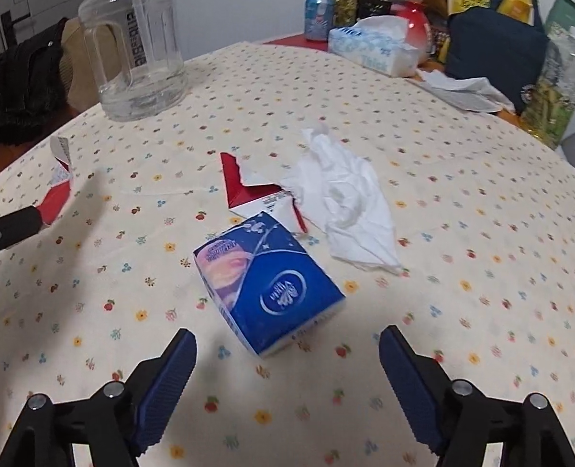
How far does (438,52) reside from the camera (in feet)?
1.742

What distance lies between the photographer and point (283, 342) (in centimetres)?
13.5

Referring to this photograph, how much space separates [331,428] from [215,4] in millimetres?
1413

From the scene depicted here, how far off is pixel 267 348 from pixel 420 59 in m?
0.579

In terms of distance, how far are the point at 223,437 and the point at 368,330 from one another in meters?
0.095

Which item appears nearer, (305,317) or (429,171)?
(305,317)

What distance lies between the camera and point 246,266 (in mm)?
155

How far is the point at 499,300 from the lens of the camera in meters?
0.160

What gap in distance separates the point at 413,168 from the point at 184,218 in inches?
7.79

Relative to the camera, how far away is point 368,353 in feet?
0.465

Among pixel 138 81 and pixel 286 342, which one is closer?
pixel 286 342

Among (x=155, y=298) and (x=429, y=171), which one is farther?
(x=429, y=171)

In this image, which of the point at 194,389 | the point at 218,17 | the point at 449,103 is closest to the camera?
the point at 194,389

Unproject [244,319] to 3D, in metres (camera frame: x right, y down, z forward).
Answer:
(-0.021, 0.041, 0.136)

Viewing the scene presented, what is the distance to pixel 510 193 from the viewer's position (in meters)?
0.237

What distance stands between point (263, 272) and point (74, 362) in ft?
0.422

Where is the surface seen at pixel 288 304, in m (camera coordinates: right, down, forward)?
(0.001, 0.034, 0.139)

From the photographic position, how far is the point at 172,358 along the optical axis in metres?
0.088

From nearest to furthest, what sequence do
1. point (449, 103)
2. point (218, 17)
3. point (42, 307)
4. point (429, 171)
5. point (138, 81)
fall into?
1. point (42, 307)
2. point (429, 171)
3. point (138, 81)
4. point (449, 103)
5. point (218, 17)

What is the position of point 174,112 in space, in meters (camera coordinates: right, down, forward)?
(-0.133, -0.146, 0.310)

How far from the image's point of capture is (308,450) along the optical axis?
11.0cm

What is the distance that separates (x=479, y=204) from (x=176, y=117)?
1.060 ft

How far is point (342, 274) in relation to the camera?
0.173 metres
